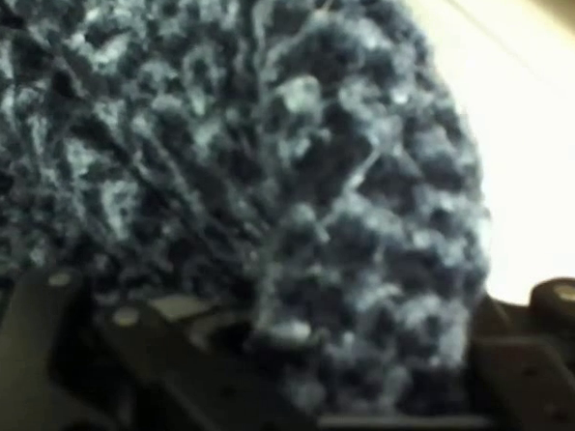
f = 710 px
Query: In three-dimensional space, how far apart are pixel [31, 420] and pixel [100, 351] in cm?
Result: about 1.8 centimeters
Query: At what distance from the camera does pixel [372, 291] appear in cm?
Result: about 10.4 centimeters
Query: Q: distance between pixel [109, 405] and pixel [168, 353] in cm?
Result: about 1.1 centimeters
Query: What is the true 3D distance from pixel [240, 418] to pixel [372, 291] in cm?
Result: about 2.7 centimeters
Query: If I'm looking through this camera, how far away is pixel [31, 420] in cm?
Result: about 9.2 centimeters
